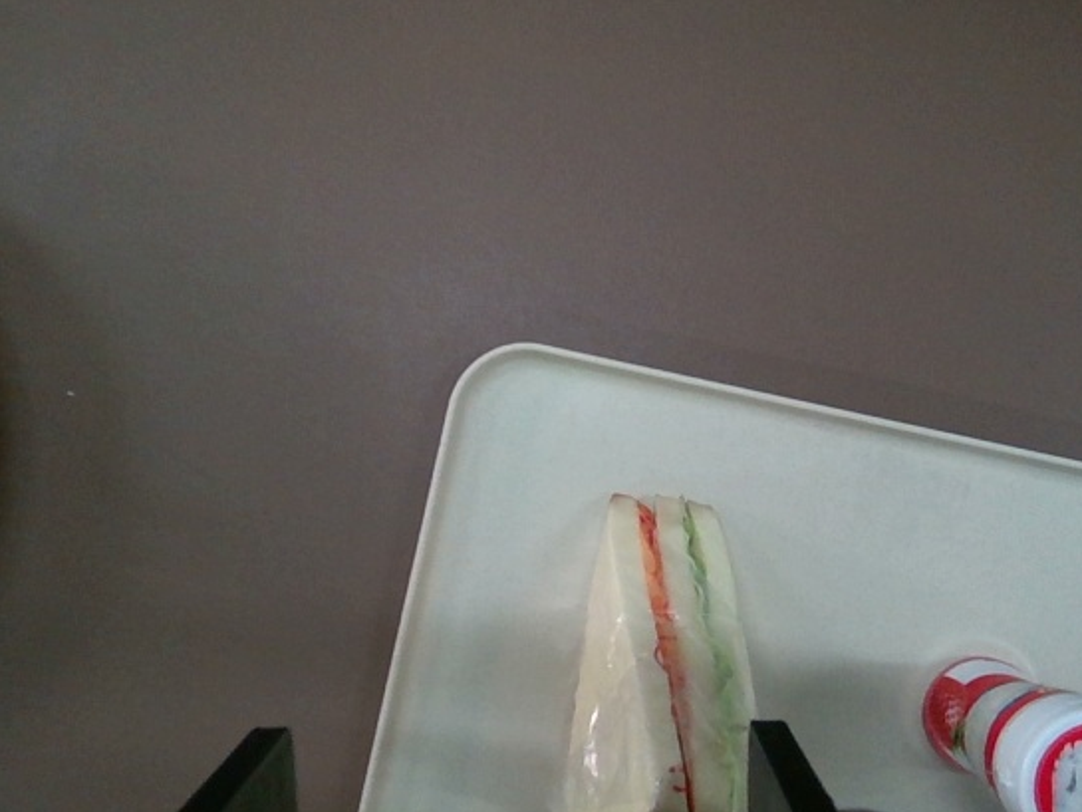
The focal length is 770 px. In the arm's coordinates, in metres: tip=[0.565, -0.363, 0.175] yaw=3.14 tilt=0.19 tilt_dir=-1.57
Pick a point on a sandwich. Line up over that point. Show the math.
Sandwich: pixel (658, 691)
Going straight down, the gripper lands at: (545, 580)
Error right in the picture: about 0.040 m
Error up in the picture: about -0.027 m
Picture right, in the arm's axes = (cos(yaw), sin(yaw)) = (cos(3.14), sin(3.14)) = (-1.000, 0.002)
Picture up, in the arm's axes = (-sin(yaw), cos(yaw)) = (-0.002, -1.000)
Move = error right * picture right + error up * picture up = 0.040 * (-1.000, 0.002) + (-0.027) * (-0.002, -1.000) = (-0.040, 0.027) m
Target = tip + move = (0.565, -0.363) + (-0.040, 0.027) = (0.525, -0.336) m
Distance to move = sqrt((-0.040)^2 + 0.027^2) = 0.048 m
Already lined up (within 0.02 m)? 0.048 >= 0.02, so no
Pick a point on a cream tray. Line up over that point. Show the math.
Cream tray: pixel (844, 521)
Going straight down, the gripper lands at: (545, 580)
Error right in the picture: about 0.132 m
Error up in the picture: about 0.024 m
Picture right, in the arm's axes = (cos(yaw), sin(yaw)) = (cos(3.14), sin(3.14)) = (-1.000, 0.002)
Picture up, in the arm's axes = (-sin(yaw), cos(yaw)) = (-0.002, -1.000)
Move = error right * picture right + error up * picture up = 0.132 * (-1.000, 0.002) + 0.024 * (-0.002, -1.000) = (-0.132, -0.024) m
Target = tip + move = (0.565, -0.363) + (-0.132, -0.024) = (0.433, -0.387) m
Distance to move = sqrt((-0.132)^2 + (-0.024)^2) = 0.134 m
Already lined up (within 0.02 m)? 0.134 >= 0.02, so no
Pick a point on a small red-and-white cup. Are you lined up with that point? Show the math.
Small red-and-white cup: pixel (1055, 757)
Going straight down, the gripper lands at: (545, 580)
Error right in the picture: about 0.172 m
Error up in the picture: about -0.050 m
Picture right, in the arm's axes = (cos(yaw), sin(yaw)) = (cos(3.14), sin(3.14)) = (-1.000, 0.002)
Picture up, in the arm's axes = (-sin(yaw), cos(yaw)) = (-0.002, -1.000)
Move = error right * picture right + error up * picture up = 0.172 * (-1.000, 0.002) + (-0.050) * (-0.002, -1.000) = (-0.172, 0.050) m
Target = tip + move = (0.565, -0.363) + (-0.172, 0.050) = (0.393, -0.313) m
Distance to move = sqrt((-0.172)^2 + 0.050^2) = 0.179 m
Lined up (within 0.02 m)? 0.179 >= 0.02, so no
